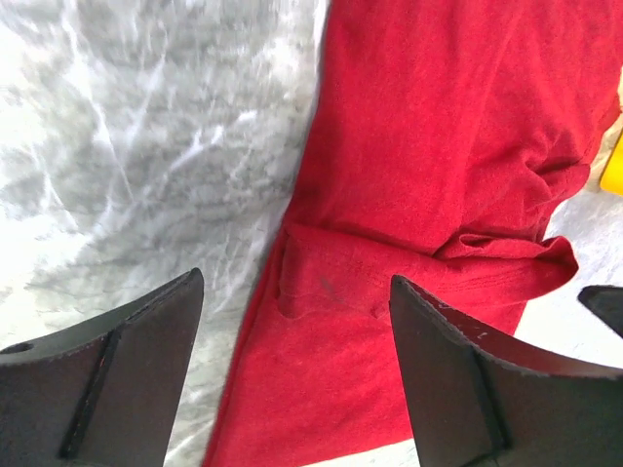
(1) Which one is farther, camera-wise: the spot at pixel [247, 312] or the spot at pixel [594, 247]?
Solution: spot at pixel [594, 247]
(2) Guess how far the spot at pixel [409, 20] is from the lens. [metres] Digits only.
Solution: 0.169
(3) Which is the more distant of the spot at pixel [407, 281] and the spot at pixel [328, 125]?
Solution: spot at pixel [328, 125]
(4) Is the spot at pixel [86, 180] at a shallower depth than the spot at pixel [251, 166]? Write 1 for yes and 0 for no.
Solution: 1
(5) Can you measure the spot at pixel [86, 180] to the spot at pixel [407, 281], in metres? Digits only.
Solution: 0.121
(6) Between the spot at pixel [247, 312] and the spot at pixel [251, 166], how far is it, in metres? Digits only.
Solution: 0.077
(7) Kindly provide the distance between the spot at pixel [594, 247] and the spot at pixel [328, 125]. [metres] Digits only.
Solution: 0.385
